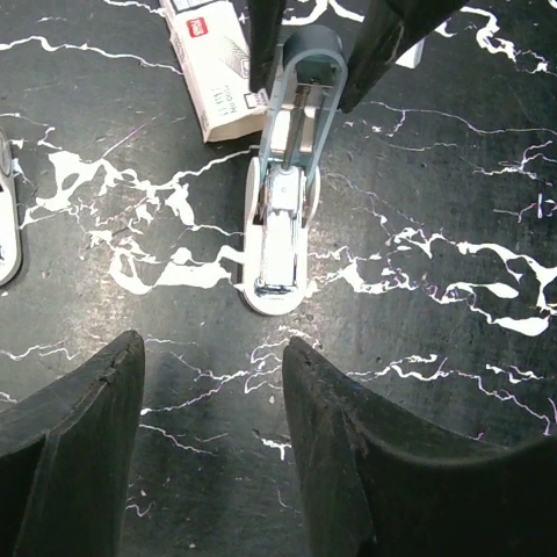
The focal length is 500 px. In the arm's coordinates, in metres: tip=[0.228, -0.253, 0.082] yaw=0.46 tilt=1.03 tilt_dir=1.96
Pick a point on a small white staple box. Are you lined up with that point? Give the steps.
Small white staple box: at (226, 92)
Where the gripper would land if it went straight down: (196, 348)
Offset right in the picture ~ 0.011 m
Offset up in the picture ~ 0.107 m
Picture right, in the arm's axes = (cos(yaw), sin(yaw)) = (cos(0.46), sin(0.46)) = (0.896, 0.444)
Picture up, in the arm's axes = (-sin(yaw), cos(yaw)) = (-0.444, 0.896)
Move = offset right * picture right + offset up * picture up = 0.011 * (0.896, 0.444) + 0.107 * (-0.444, 0.896) = (-0.038, 0.101) m
New position = tip + move = (0.228, -0.253) + (-0.038, 0.101) = (0.190, -0.152) m
Distance to move = sqrt((-0.038)**2 + 0.101**2) = 0.108 m
Lined up (within 0.02 m)? 0.108 >= 0.02, so no
